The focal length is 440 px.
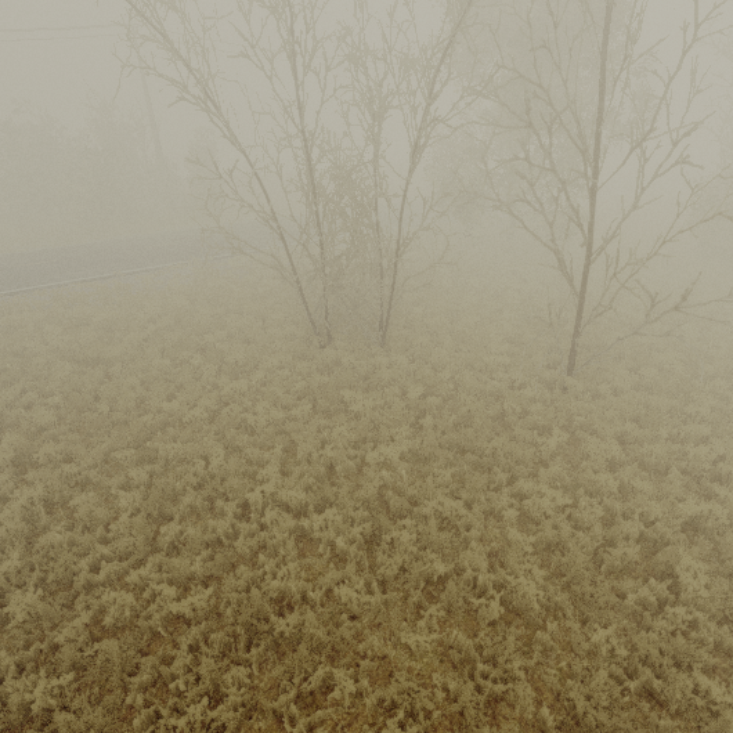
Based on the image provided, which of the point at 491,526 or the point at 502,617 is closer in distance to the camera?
the point at 502,617

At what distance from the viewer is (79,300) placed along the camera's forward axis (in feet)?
60.3

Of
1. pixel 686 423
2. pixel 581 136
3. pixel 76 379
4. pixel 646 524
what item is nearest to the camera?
pixel 646 524

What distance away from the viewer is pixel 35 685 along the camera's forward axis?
678 centimetres

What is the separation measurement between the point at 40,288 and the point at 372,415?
58.0 ft

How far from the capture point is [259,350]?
48.4 feet

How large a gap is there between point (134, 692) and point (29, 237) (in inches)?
1199

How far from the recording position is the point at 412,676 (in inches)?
255

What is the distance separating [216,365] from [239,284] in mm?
7545

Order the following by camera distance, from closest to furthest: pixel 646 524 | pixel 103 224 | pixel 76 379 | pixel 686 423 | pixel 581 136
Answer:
1. pixel 646 524
2. pixel 581 136
3. pixel 686 423
4. pixel 76 379
5. pixel 103 224

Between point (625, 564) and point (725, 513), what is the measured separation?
2181 millimetres

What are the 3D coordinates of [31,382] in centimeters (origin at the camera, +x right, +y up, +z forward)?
(-967, -41, 1328)

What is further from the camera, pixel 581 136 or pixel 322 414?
pixel 322 414

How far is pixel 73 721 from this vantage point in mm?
6027

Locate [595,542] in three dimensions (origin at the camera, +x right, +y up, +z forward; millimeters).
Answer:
(4165, -3171, 8091)

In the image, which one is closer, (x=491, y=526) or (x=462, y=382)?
(x=491, y=526)

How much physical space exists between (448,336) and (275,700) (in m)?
11.3

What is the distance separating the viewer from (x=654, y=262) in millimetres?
21493

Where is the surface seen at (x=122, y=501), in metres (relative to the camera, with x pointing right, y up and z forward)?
(-4.85, -2.65, 9.25)

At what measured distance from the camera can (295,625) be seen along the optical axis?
694cm

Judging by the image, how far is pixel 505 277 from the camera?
20.3m

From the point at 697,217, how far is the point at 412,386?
751 inches
